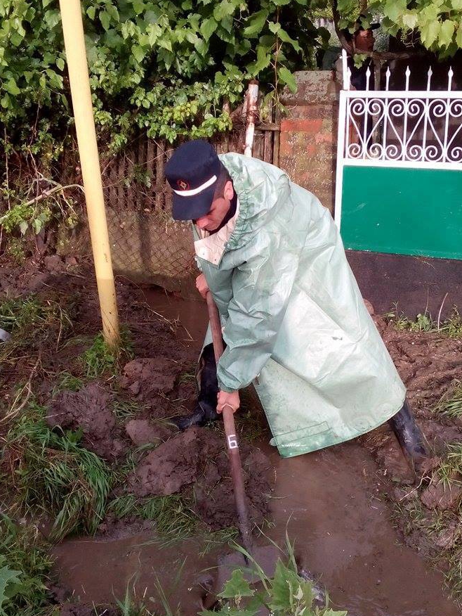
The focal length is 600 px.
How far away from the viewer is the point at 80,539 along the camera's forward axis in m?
2.94

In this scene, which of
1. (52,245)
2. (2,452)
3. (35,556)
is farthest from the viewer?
(52,245)

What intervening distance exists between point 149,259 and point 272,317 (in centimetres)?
280

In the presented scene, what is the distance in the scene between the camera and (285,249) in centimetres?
268

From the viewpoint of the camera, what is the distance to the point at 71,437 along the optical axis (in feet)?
10.4

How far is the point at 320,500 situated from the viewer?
10.4ft

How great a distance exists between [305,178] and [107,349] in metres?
1.97

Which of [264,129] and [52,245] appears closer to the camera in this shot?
[264,129]

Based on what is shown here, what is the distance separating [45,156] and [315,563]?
3.93 m

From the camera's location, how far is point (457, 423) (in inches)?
133

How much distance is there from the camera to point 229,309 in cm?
268

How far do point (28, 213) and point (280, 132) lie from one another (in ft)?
7.14

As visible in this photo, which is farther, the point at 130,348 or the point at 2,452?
the point at 130,348

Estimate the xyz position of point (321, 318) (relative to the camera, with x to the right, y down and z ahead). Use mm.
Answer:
(457, 55, 3028)

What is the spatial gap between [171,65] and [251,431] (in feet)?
9.37

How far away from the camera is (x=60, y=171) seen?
211 inches

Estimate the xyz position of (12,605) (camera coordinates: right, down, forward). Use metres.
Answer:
(-0.82, 1.11, 2.24)

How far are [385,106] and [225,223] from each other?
2.06 meters

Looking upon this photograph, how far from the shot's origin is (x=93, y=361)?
3733 millimetres

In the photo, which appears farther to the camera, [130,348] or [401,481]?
[130,348]

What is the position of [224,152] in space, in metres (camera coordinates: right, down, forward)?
(-0.05, -1.23, 4.78)

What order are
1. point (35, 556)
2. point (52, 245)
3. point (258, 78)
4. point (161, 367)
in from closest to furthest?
point (35, 556), point (161, 367), point (258, 78), point (52, 245)

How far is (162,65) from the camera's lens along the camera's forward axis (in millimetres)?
4631
